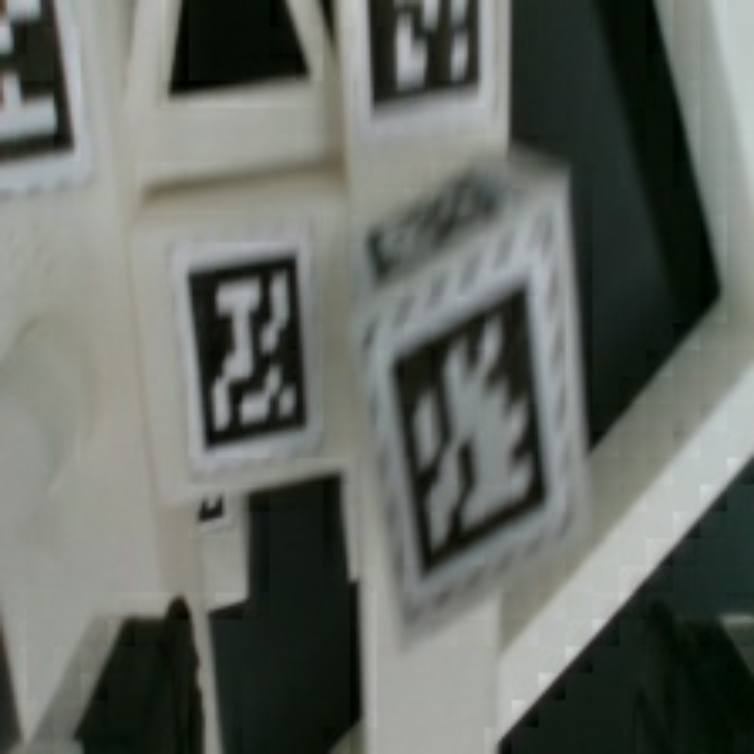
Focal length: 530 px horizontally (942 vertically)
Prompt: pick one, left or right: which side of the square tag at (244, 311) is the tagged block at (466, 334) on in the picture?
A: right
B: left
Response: A

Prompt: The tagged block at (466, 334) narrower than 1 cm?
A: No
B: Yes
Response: A

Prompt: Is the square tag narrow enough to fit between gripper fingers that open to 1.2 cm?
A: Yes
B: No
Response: B

